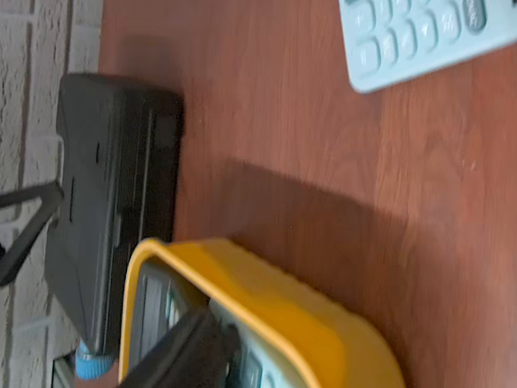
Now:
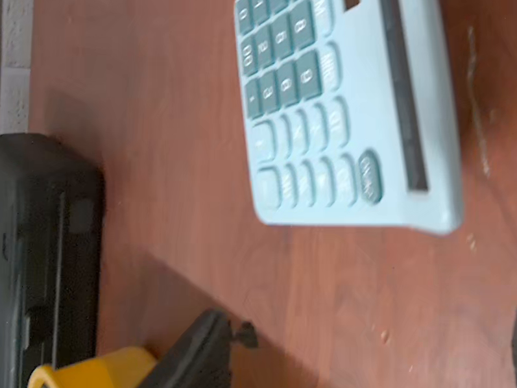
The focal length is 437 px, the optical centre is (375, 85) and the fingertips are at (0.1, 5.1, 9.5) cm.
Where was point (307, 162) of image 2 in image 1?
[409, 20]
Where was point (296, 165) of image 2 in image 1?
[397, 27]
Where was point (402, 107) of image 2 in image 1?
out of view
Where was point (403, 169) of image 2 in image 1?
out of view
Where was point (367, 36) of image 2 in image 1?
out of view
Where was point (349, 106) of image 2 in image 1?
out of view
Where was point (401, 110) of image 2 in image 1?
out of view
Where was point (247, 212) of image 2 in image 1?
[338, 91]
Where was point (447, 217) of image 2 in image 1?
out of view
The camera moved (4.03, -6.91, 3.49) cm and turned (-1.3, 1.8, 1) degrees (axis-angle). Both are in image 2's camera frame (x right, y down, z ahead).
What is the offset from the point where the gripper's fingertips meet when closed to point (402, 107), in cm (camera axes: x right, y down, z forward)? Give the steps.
Same point in image 1: out of view, so can't triangulate
Depth by eye ≈ 14.7 cm
Right of the camera = (x - centre x) · depth / focal length = (402 - 375) · 14.7 / 437 = 0.9 cm
Down from the camera = (y - centre y) · depth / focal length = (107 - 85) · 14.7 / 437 = 0.7 cm
From the fingertips = (right, down, depth) - fingertips = (0.9, 0.7, 14.7) - (0.1, 5.1, 9.5) = (0.8, -4.4, 5.2) cm
Between the fingers? no
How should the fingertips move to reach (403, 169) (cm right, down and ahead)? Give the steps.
Same point in image 1: out of view, so can't triangulate
Depth by eye ≈ 14.7 cm
Right of the camera ≈ 1.0 cm
Down from the camera ≈ 2.6 cm
From the fingertips = (right, down, depth) - fingertips = (1.0, 2.6, 14.7) - (0.1, 5.1, 9.5) = (0.9, -2.5, 5.2) cm
Between the fingers? no
